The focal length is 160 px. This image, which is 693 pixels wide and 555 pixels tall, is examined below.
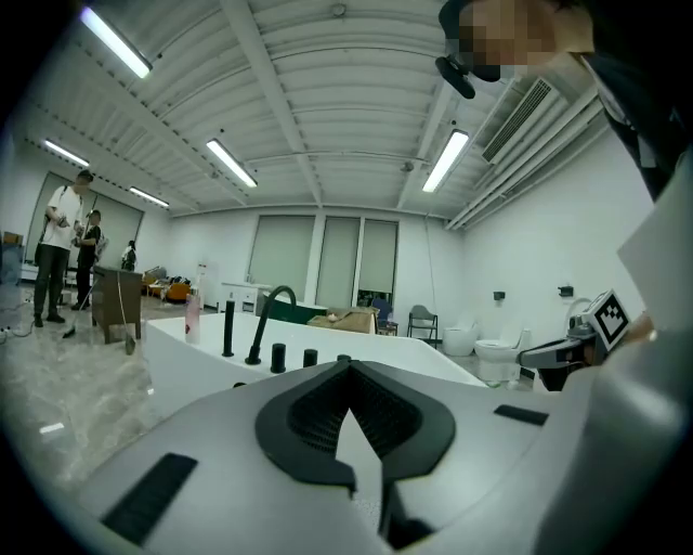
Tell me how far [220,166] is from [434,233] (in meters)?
4.731

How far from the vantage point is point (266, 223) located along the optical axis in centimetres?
381.6

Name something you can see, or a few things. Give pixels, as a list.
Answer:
- bathtub (197, 349)

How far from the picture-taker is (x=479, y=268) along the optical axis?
2.788 meters

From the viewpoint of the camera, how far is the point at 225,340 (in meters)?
0.464

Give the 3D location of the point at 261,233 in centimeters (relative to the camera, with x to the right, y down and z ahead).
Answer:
(-217.1, -117.6, 379.5)

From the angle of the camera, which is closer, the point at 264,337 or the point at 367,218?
the point at 264,337

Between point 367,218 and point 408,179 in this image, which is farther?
point 367,218

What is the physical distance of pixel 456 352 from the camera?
7.813ft

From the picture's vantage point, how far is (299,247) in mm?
3696

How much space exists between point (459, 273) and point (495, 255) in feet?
3.362

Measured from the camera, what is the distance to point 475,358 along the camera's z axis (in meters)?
2.226

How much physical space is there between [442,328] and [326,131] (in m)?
4.138

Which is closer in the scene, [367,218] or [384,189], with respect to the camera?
[384,189]

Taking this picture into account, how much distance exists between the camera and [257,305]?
3.009 m

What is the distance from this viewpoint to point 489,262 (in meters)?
2.462

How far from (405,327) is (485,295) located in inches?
67.42

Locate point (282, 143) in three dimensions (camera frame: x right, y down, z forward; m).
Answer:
(-0.993, -2.079, 1.975)
